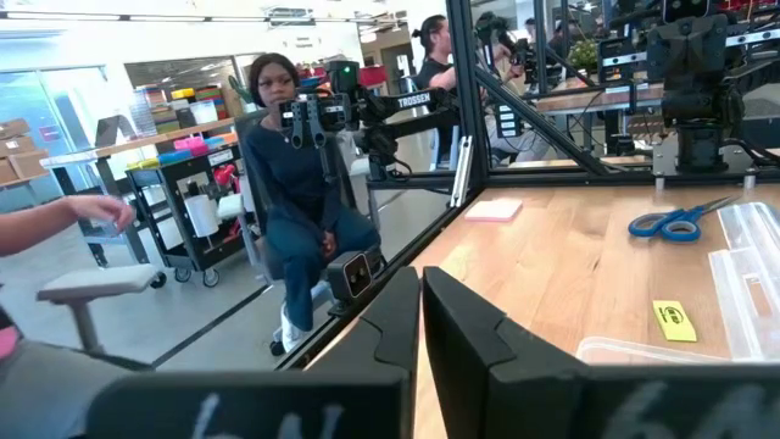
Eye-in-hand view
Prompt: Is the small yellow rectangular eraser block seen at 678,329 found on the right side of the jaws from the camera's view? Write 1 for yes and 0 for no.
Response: 1

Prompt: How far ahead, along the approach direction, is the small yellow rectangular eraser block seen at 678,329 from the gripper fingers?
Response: About 18.5 centimetres along the axis.

